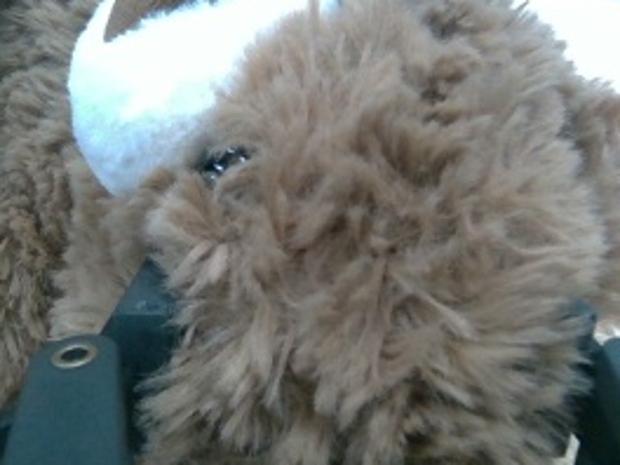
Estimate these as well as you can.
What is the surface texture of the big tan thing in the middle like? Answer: Shaggy and fluffy
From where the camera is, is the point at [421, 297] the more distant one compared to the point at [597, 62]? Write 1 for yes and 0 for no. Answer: 0
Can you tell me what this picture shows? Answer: A close-up of a fluffy brown plush toy with a dark shiny eye and a white fuzzy part, between the dark jaws of a gripper.
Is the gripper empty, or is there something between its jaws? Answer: Something is between its jaws
